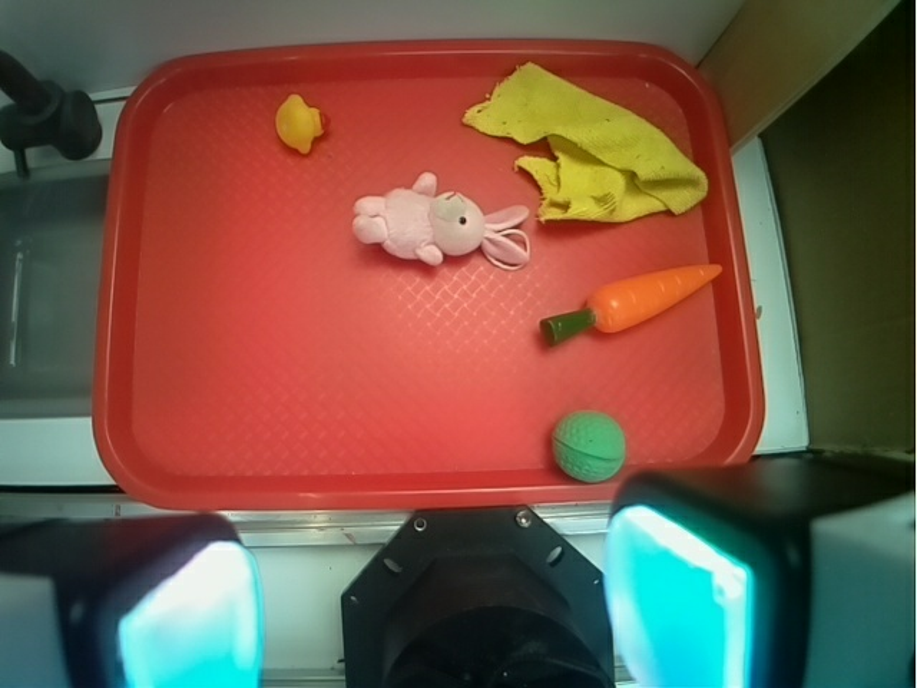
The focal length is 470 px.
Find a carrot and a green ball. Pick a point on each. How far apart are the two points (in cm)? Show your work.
Carrot: at (632, 303), depth ~ 28.8 cm
Green ball: at (588, 445), depth ~ 26.6 cm
Difference across the image ~ 9.0 cm
Depth difference = 28.8 - 26.6 = 2.2 cm
Straight-line distance = sqrt(difference across the image**2 + depth difference**2) = sqrt(9.0**2 + 2.2**2) = 9.3 cm
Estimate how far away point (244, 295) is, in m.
0.31
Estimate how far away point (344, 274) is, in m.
0.31
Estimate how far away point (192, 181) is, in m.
0.32
